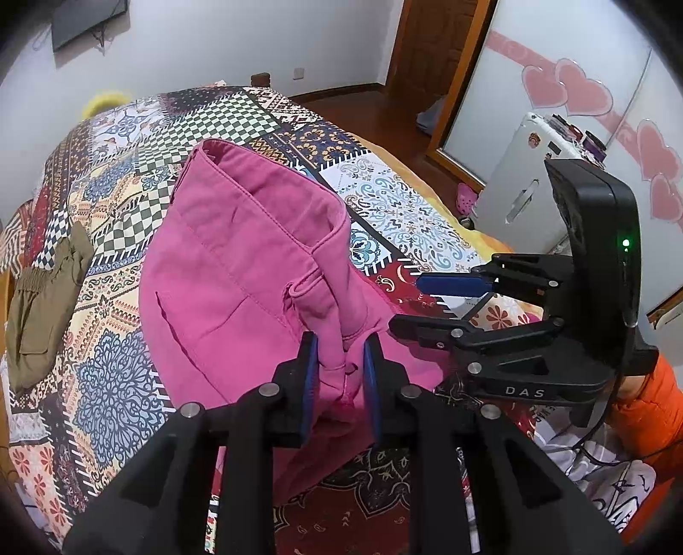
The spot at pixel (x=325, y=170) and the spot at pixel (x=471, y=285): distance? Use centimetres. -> Around 26.0 centimetres, point to point.
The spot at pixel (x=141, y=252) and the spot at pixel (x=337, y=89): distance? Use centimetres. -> Around 208.4 centimetres, point to point.
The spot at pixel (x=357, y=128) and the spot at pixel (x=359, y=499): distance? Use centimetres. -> Around 174.8 centimetres, point to point.
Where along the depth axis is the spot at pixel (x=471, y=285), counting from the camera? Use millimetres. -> 177 millimetres, roughly.
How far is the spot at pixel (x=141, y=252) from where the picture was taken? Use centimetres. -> Somewhere near 23.3 centimetres.
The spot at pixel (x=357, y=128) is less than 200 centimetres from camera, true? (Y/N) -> Y.
